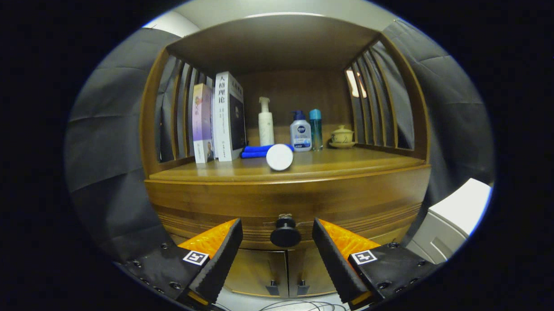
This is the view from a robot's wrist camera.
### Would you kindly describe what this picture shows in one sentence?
A two-fingered gripper with orange inner surfaces faces a wooden cabinet whose shelf holds upright books, several bottles, a small lidded pot, a blue item and a round white object.

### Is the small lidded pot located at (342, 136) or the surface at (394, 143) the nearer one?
Should be the surface at (394, 143).

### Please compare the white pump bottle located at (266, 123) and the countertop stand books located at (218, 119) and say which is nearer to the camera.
The countertop stand books, it seems.

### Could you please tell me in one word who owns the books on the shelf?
Unknown

